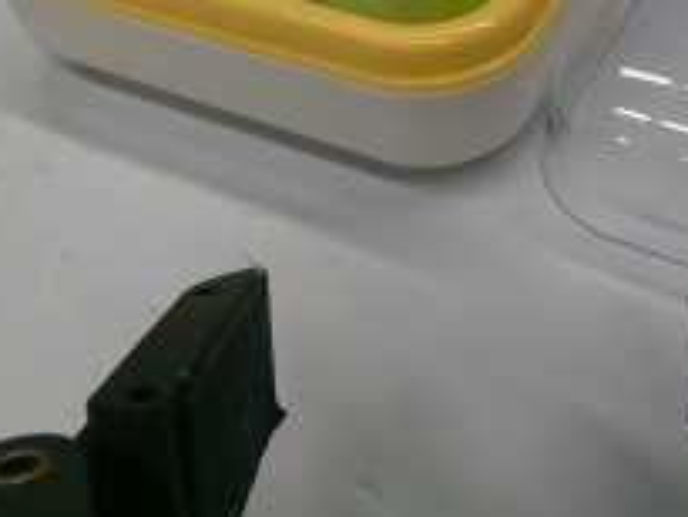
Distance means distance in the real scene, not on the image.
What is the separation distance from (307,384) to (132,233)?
0.054m

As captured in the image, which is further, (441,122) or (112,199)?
(112,199)

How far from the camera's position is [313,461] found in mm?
119

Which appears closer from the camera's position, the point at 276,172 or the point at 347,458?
the point at 347,458

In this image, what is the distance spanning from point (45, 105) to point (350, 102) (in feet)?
0.292

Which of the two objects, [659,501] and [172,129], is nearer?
[659,501]

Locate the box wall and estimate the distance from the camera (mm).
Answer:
[266, 62], 138 mm

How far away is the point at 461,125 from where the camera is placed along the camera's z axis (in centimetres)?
13.2

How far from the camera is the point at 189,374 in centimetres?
7.4

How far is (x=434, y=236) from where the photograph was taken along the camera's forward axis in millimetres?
142

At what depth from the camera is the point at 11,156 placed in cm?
17.6

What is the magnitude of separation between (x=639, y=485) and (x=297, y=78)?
9.2cm

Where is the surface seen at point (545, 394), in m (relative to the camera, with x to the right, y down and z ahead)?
(0.034, 0.023, 0.118)

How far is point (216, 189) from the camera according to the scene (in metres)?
0.159

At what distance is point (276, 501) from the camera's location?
116mm

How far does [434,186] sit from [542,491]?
66mm

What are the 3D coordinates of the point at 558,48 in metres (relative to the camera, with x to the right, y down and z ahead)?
(0.041, -0.040, 0.138)

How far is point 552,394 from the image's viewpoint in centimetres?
11.8
